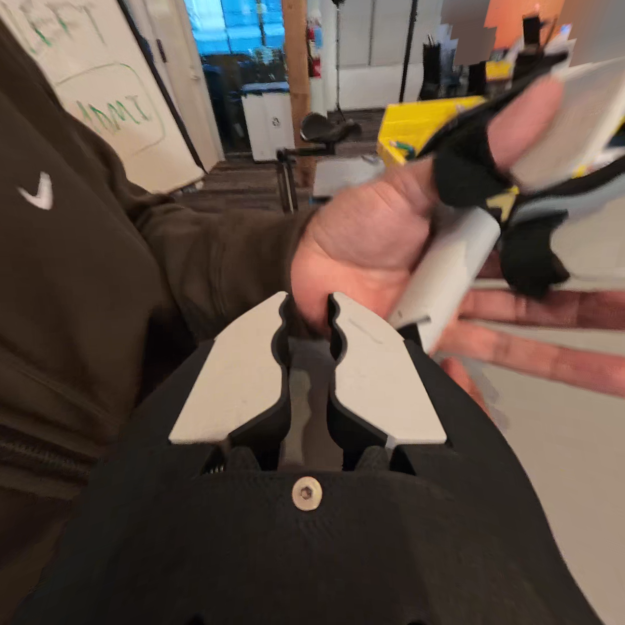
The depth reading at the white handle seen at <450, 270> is 5 inches.
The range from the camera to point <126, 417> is 6 inches.
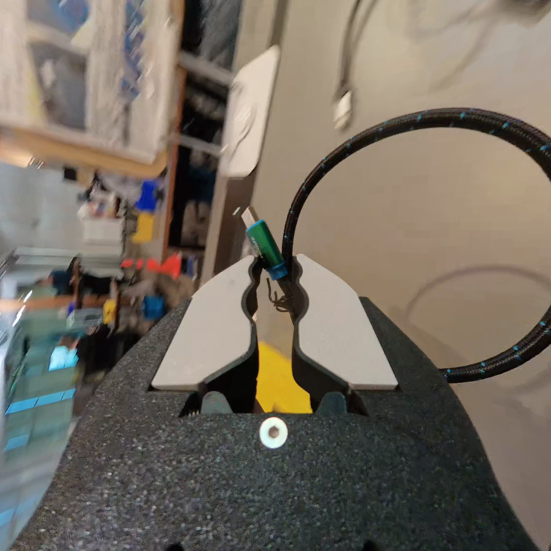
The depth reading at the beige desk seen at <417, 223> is 10 inches.
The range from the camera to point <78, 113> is 16 inches.
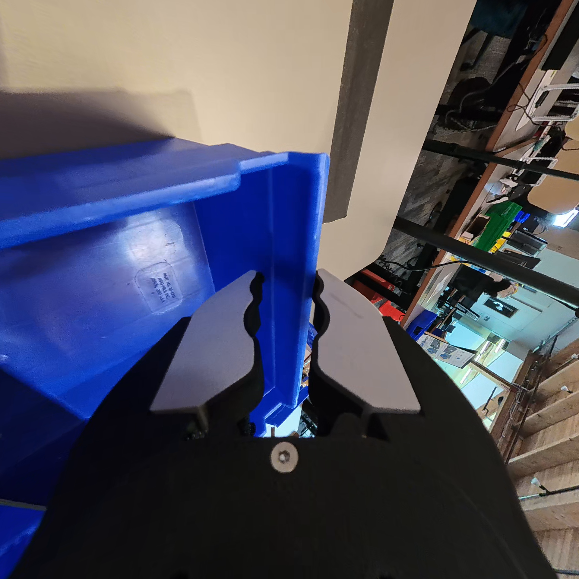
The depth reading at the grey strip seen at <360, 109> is 9 inches.
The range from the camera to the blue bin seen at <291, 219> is 4 inches.
